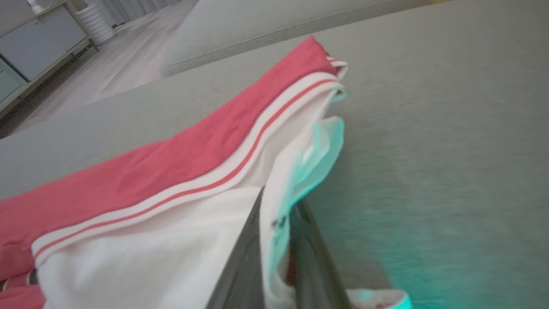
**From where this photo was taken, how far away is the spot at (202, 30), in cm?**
~48.2 cm

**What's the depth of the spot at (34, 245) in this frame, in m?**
~0.126 m

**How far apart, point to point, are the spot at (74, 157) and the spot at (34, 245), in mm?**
~99 mm

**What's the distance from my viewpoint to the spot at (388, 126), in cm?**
~12.9 cm

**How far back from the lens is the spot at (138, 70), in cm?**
~161.0 cm

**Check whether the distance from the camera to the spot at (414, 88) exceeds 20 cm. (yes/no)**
No

